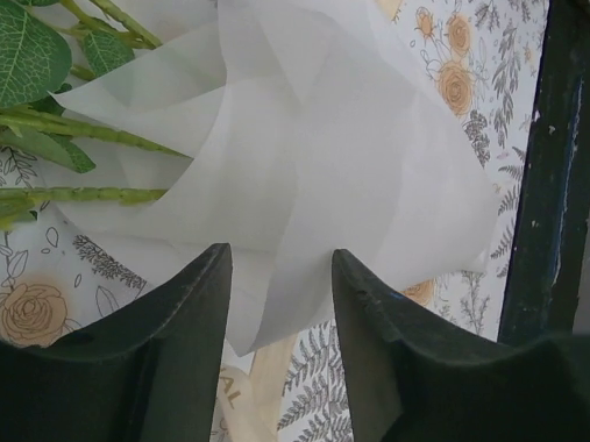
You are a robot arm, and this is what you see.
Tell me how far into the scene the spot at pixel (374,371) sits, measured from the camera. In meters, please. 0.080
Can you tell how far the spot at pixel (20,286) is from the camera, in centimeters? 18.7
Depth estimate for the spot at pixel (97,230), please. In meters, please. 0.199
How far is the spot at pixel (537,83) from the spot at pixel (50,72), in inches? 16.0
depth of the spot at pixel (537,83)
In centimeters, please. 41.1
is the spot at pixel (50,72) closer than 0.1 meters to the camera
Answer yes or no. no
